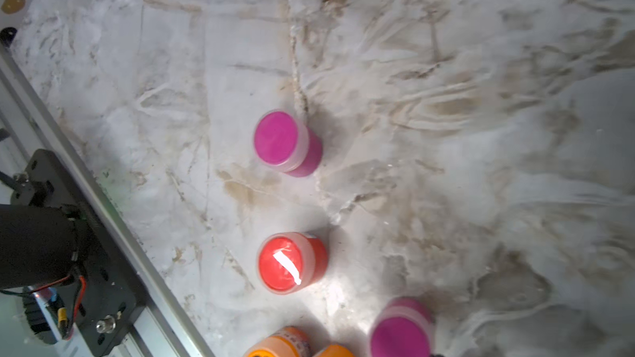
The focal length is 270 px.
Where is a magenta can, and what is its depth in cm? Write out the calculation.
Pixel: (400, 352)
Edges: (369, 339), (433, 342)
Span in pixels = √((433 − 369)² + (342 − 339)²) = 64 px
Real span ≈ 3.0 cm
Depth = focal length × real span / span in pixels = 270 × 3.0 / 64 = 12.7 cm
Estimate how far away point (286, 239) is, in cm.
15.4
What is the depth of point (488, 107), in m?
0.157
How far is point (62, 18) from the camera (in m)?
0.285
